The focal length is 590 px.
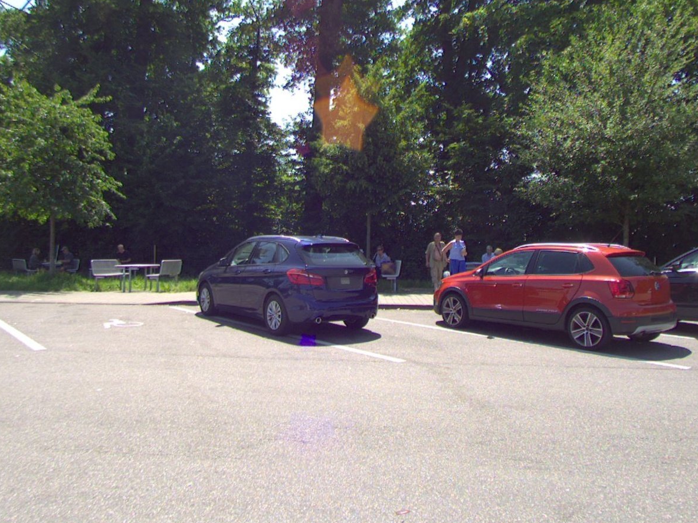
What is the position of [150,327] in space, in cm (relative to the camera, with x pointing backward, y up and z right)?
(-969, -107, -337)

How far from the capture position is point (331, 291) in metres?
9.02

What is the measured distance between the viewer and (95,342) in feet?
26.7

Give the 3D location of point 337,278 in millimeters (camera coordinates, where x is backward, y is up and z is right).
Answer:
(-9165, -241, -196)

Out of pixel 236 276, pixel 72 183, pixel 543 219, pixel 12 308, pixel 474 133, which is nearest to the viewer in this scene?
pixel 236 276

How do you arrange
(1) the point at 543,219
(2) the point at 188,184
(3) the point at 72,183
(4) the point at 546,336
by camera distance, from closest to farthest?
(4) the point at 546,336 < (3) the point at 72,183 < (1) the point at 543,219 < (2) the point at 188,184

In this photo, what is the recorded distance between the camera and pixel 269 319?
942 centimetres

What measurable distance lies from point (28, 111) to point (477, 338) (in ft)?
49.9

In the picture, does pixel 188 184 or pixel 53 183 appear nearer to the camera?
pixel 53 183

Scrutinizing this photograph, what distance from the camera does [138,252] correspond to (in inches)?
1112

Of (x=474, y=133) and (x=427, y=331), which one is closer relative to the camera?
(x=427, y=331)

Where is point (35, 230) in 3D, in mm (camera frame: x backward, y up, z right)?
(-30486, 1633, -17056)

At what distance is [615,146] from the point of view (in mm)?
16772

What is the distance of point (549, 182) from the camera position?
18.3 m

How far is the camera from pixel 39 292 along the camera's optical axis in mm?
15214

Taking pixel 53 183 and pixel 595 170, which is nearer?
pixel 53 183

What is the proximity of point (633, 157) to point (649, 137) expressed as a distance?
2.05ft

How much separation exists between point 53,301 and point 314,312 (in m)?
7.67

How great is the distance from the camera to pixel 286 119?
100 feet

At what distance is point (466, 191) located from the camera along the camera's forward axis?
2460 cm

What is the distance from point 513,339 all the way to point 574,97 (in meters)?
14.5

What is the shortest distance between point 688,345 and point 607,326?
4.64ft

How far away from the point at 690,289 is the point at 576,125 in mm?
9837
